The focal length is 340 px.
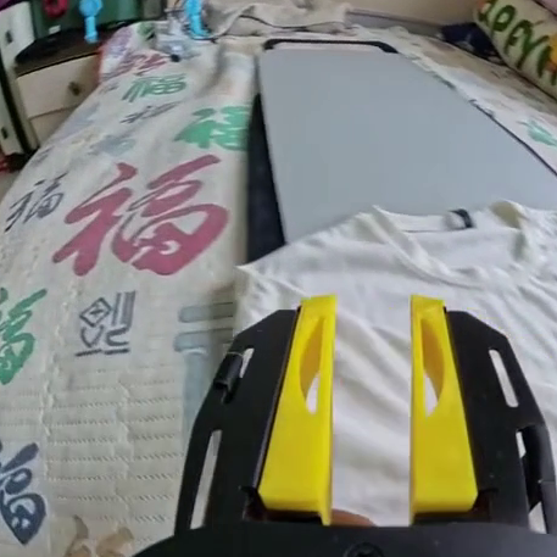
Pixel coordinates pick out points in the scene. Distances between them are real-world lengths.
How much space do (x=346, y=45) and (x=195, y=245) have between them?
4.036 ft

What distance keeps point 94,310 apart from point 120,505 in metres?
0.222

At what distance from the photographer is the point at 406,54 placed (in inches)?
46.08

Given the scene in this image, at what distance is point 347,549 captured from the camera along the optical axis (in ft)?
0.147

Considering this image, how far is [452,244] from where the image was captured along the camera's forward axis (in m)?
0.386

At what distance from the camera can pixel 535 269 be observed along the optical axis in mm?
357

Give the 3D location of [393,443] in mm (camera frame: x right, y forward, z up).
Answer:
(89, 251, -137)

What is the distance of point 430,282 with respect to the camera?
355 millimetres

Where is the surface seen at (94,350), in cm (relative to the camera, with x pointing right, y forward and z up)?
(-20.5, 35.2, -7.4)

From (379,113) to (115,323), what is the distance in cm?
64.9

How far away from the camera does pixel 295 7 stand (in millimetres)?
1473

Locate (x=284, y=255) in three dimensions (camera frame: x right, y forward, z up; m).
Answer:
(0.006, 0.387, 0.026)

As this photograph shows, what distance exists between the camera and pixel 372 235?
0.392 m

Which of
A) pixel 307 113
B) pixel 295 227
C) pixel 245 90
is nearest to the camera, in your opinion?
pixel 295 227

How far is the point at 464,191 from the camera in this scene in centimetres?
47.5

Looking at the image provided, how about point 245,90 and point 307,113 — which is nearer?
point 307,113

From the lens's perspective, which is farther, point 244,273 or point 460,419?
point 244,273

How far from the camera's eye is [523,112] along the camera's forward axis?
0.856m

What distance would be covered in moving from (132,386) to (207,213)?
0.263m

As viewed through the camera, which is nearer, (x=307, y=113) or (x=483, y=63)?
(x=307, y=113)

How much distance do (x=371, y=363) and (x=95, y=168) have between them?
614 millimetres

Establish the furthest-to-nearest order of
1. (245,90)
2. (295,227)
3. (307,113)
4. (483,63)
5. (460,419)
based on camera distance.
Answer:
(483,63), (245,90), (307,113), (295,227), (460,419)

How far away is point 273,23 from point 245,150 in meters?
1.235
